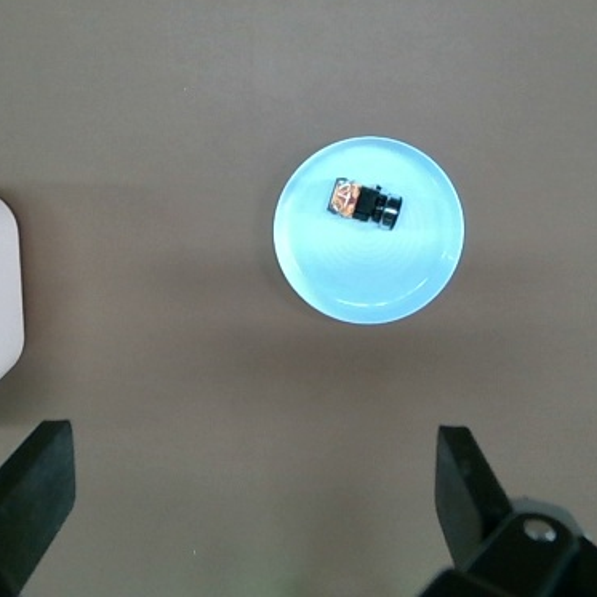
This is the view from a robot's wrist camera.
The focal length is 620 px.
Can you tell whether the plate at [364, 272] is broader than 5 in?
(A) Yes
(B) No
Answer: (A)
Camera distance of the plate at [364, 272]?
(A) 24.7 in
(B) 50.9 in
Answer: (A)
